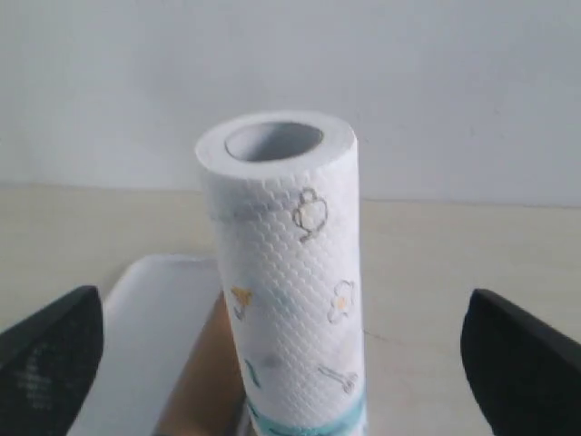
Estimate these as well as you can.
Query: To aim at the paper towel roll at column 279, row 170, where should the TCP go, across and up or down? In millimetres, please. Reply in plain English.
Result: The offset is 3mm left and 14mm up.
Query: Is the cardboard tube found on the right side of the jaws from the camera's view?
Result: no
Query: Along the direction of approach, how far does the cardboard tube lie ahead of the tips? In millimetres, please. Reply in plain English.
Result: Estimated 163mm.
